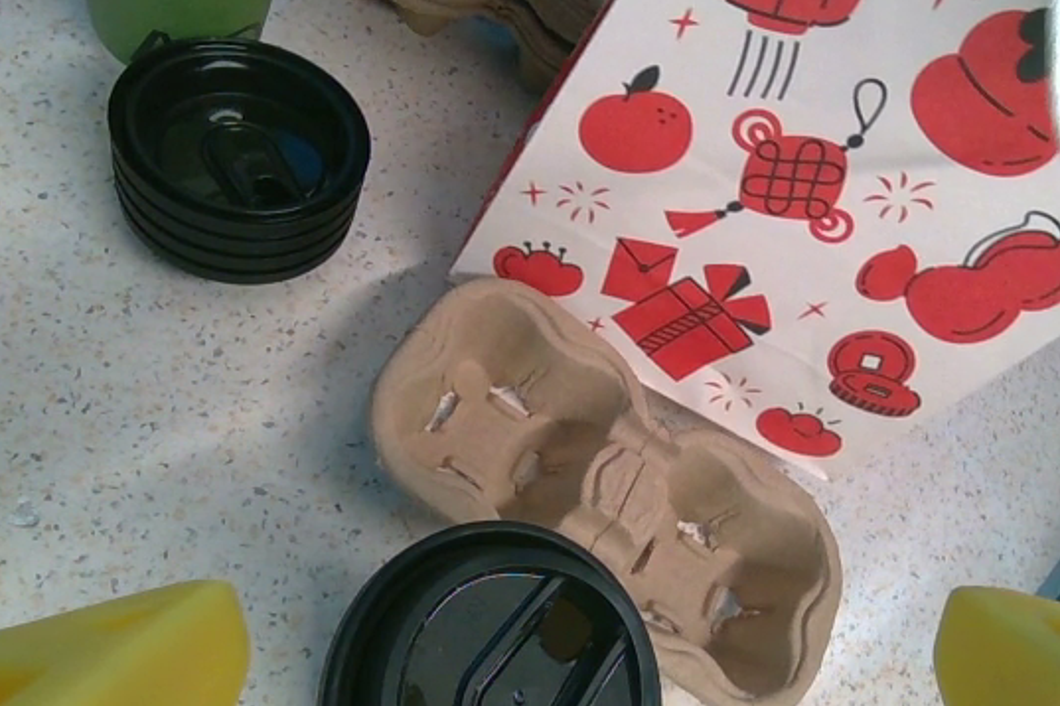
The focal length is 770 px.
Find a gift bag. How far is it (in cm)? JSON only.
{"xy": [790, 184], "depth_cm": 27.2}
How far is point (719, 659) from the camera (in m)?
0.329
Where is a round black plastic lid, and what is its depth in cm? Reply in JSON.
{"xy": [237, 131], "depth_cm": 29.7}
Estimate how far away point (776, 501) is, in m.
0.340
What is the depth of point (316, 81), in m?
0.306
